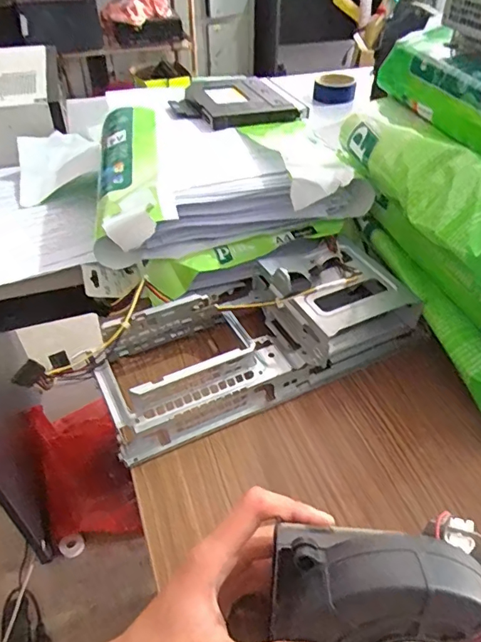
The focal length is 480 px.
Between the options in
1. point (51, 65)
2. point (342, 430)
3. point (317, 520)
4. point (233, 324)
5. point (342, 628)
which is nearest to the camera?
point (342, 628)

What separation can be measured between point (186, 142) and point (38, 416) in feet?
2.889

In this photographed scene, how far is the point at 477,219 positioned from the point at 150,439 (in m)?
0.299

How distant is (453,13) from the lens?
46.4 cm

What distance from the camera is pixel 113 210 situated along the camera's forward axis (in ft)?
1.564

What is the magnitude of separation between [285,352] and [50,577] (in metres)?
0.925

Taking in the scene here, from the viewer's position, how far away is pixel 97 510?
42.40 inches

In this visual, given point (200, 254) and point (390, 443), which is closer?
point (390, 443)

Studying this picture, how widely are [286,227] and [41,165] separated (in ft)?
1.470

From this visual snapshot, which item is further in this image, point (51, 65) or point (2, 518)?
point (2, 518)

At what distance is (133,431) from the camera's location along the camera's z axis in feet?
1.266

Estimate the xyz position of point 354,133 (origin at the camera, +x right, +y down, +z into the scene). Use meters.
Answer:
(0.120, -0.196, 0.516)

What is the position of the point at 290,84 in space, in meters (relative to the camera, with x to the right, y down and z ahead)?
(0.109, -0.507, 1.064)

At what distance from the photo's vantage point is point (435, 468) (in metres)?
0.380

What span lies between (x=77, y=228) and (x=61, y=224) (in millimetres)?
45

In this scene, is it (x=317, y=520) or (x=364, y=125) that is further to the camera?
(x=364, y=125)

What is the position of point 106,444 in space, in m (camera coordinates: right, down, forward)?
(-0.314, 0.292, 1.121)

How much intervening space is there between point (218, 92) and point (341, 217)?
0.945 ft

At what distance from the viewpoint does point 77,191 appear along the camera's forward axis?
0.714 meters

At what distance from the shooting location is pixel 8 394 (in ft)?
3.972

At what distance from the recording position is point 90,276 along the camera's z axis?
0.570 metres

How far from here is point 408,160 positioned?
436 millimetres

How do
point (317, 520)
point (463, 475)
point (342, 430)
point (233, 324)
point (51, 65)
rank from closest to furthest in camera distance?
point (317, 520)
point (463, 475)
point (342, 430)
point (233, 324)
point (51, 65)
